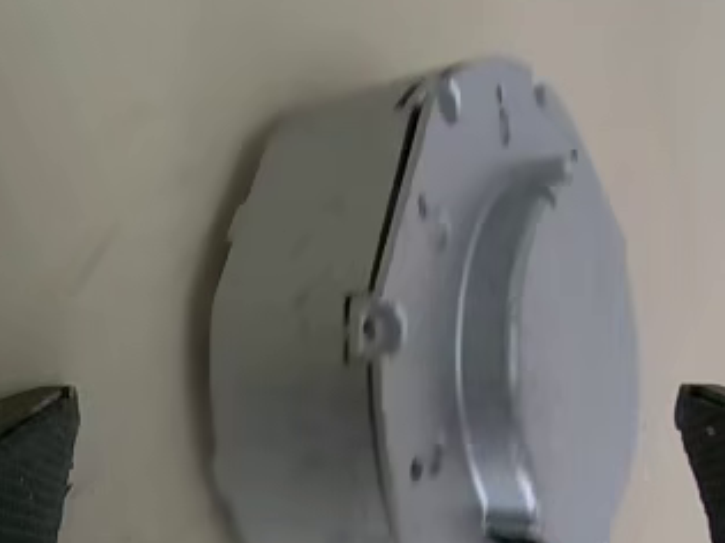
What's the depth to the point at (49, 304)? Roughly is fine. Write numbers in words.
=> One hundred millimetres.
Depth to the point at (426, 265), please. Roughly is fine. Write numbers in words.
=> One hundred fourteen millimetres.
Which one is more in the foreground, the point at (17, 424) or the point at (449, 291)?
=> The point at (17, 424).
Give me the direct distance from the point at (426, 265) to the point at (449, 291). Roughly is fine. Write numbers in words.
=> Six millimetres.
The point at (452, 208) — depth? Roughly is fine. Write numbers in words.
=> One hundred nineteen millimetres.
